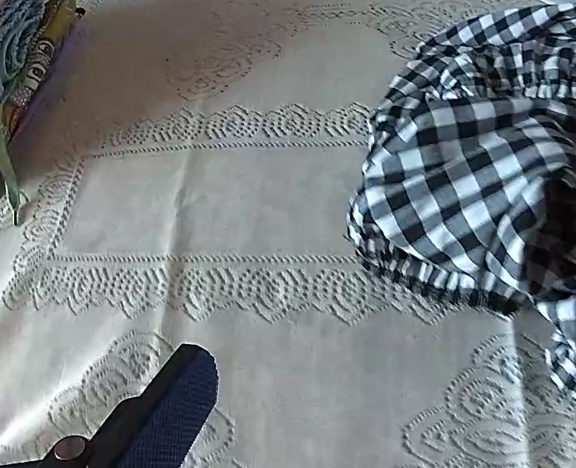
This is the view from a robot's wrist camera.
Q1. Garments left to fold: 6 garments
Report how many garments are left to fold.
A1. 6 garments

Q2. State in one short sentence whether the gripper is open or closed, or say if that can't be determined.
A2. I can't tell for certain, because only one finger of the gripper is in view.

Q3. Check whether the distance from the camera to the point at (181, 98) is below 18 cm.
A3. No.

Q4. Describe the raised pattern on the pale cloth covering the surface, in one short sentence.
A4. It has lace-like scalloped borders and ornate floral-looking motifs.

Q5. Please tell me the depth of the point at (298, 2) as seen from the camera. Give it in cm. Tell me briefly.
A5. 40 cm, roughly.

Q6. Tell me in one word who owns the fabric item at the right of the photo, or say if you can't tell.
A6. Unknown

